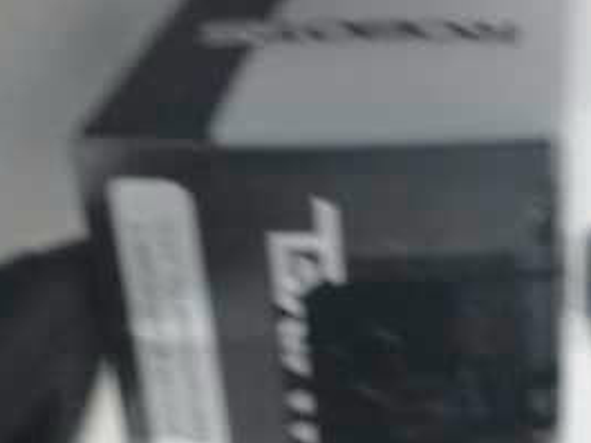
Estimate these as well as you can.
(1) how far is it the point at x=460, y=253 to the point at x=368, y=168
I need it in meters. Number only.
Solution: 0.011
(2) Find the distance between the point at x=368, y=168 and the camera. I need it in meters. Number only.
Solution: 0.132
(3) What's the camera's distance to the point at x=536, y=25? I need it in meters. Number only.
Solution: 0.149
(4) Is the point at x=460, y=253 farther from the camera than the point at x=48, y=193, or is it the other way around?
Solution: point at x=48, y=193
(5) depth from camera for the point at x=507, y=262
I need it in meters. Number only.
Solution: 0.135
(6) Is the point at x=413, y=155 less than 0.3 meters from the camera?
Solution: yes
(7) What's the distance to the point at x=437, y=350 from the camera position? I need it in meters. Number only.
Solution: 0.138
